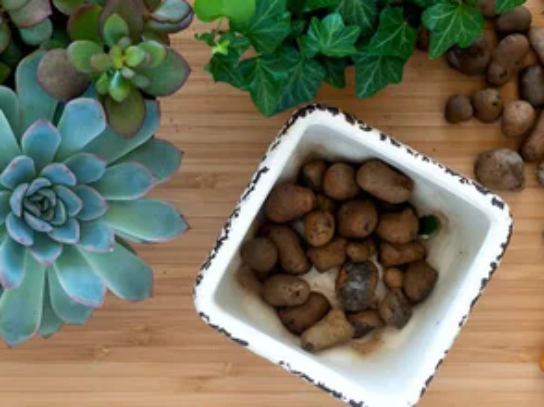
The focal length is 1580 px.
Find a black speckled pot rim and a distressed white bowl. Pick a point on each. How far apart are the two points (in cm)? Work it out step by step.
Black speckled pot rim: pixel (252, 189), depth ≈ 90.8 cm
Distressed white bowl: pixel (446, 254), depth ≈ 97.2 cm
Difference across the image ≈ 12.9 cm
Depth difference = 97.2 - 90.8 = 6.4 cm
Total distance = sqrt(difference across the image^2 + depth difference^2) = sqrt(12.9^2 + 6.4^2) = 14.4 cm
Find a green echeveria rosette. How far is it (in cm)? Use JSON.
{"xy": [36, 206], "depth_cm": 82.1}
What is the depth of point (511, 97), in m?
1.008
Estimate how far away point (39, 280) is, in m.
0.854
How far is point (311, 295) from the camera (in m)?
0.967
